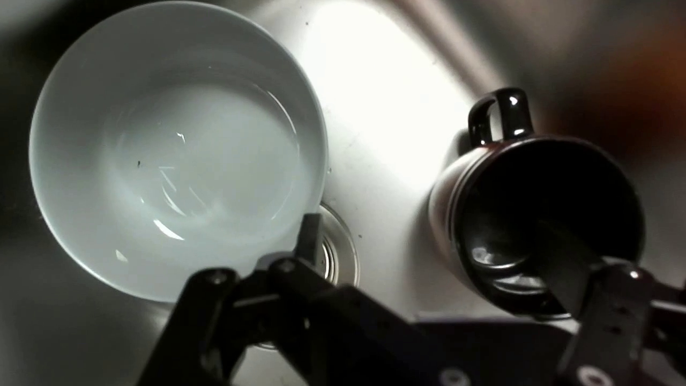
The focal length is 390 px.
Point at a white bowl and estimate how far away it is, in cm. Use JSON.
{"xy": [179, 156], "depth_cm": 29.7}
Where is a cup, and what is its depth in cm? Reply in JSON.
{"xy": [491, 204], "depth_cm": 24.6}
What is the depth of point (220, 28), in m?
0.250
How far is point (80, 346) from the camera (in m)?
0.277
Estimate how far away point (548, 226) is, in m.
0.148
